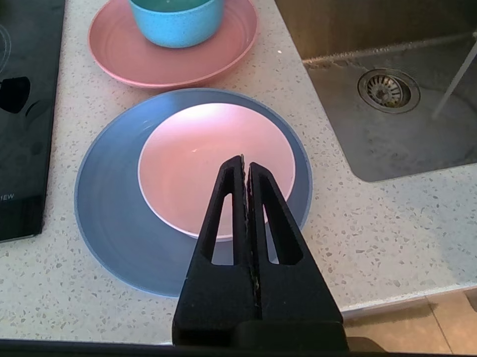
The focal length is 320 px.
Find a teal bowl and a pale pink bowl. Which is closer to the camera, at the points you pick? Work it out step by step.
Teal bowl: pixel (178, 23), depth ≈ 33.4 cm
Pale pink bowl: pixel (217, 130), depth ≈ 28.1 cm
Compare the depths: 28.1 < 33.4
Closer to the camera: pale pink bowl
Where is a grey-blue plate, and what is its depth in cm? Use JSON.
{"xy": [138, 247], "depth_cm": 25.9}
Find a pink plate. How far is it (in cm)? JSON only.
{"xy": [144, 65], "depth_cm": 36.6}
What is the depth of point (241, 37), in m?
0.371
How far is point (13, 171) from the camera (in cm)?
30.8
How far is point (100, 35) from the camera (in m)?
0.373
